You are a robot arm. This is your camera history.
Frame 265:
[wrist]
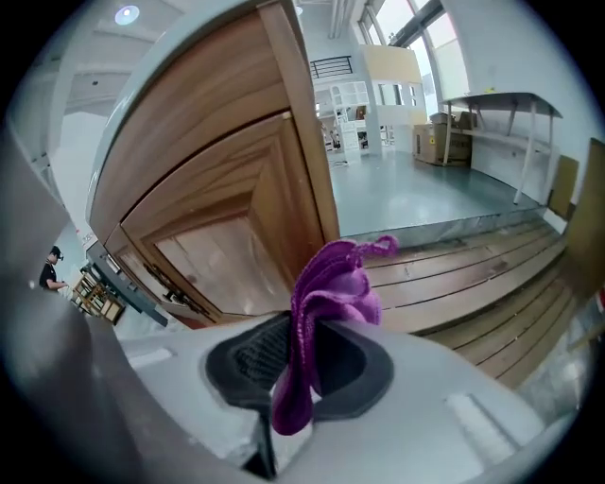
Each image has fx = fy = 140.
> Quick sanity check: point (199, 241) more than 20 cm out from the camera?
no
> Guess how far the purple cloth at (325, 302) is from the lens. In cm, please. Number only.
9.2
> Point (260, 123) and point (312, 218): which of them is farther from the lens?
point (312, 218)
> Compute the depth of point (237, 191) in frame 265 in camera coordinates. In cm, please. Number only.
9.0
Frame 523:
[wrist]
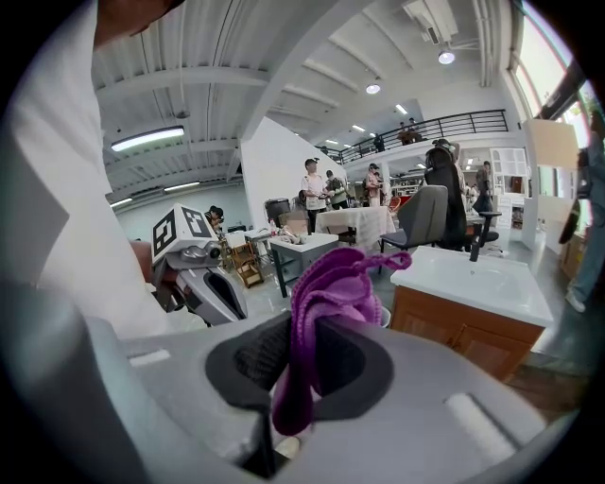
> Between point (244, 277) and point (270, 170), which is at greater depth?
point (270, 170)
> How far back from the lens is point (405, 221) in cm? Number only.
87.0
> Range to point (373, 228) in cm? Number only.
143.2
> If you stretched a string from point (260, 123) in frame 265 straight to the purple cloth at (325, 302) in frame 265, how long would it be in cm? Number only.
11.7
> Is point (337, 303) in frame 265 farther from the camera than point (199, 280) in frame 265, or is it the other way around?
point (199, 280) in frame 265
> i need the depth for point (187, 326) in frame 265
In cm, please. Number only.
42.8
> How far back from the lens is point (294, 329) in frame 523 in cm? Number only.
9.4
